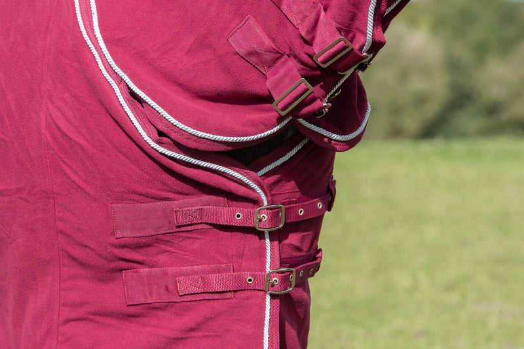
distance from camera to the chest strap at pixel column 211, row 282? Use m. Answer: roughly 1.161 m
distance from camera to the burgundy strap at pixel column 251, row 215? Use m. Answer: roughly 1.161 m
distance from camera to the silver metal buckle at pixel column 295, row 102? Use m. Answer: roughly 1.084 m
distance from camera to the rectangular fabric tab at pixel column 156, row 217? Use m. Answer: roughly 1.149 m
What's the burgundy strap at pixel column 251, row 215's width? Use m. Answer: roughly 0.020 m
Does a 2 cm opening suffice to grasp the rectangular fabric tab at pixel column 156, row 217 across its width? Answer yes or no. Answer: no
